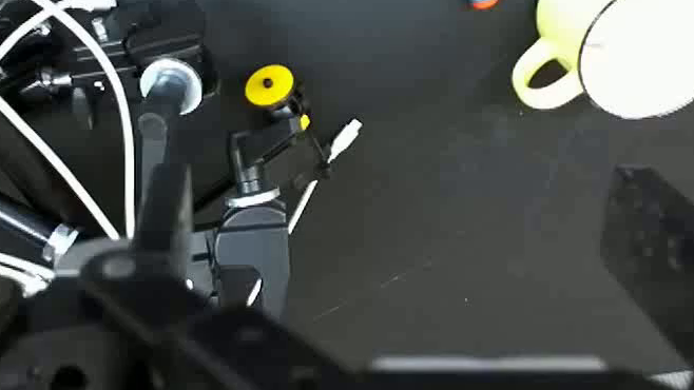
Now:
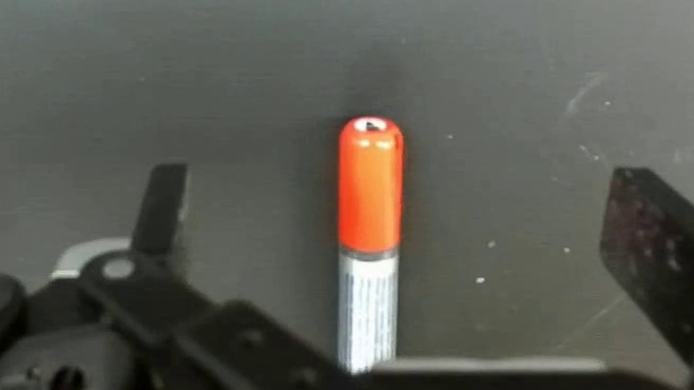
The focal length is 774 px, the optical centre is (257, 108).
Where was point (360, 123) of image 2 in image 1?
out of view
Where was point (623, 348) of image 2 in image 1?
out of view
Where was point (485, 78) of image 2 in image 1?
out of view
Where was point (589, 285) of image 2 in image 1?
out of view
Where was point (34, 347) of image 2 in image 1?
on the gripper
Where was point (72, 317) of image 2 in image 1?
on the gripper
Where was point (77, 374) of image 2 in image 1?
on the gripper
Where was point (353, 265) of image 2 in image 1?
out of view
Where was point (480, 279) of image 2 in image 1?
out of view
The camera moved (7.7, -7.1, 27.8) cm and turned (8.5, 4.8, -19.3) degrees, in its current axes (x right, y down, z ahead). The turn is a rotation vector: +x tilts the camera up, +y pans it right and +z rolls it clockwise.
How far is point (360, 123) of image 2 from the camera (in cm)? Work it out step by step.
In image 1: out of view, so can't triangulate
Depth by eye ≈ 22.0 cm
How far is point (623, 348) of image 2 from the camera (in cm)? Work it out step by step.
In image 1: out of view, so can't triangulate
Depth by eye ≈ 25.8 cm
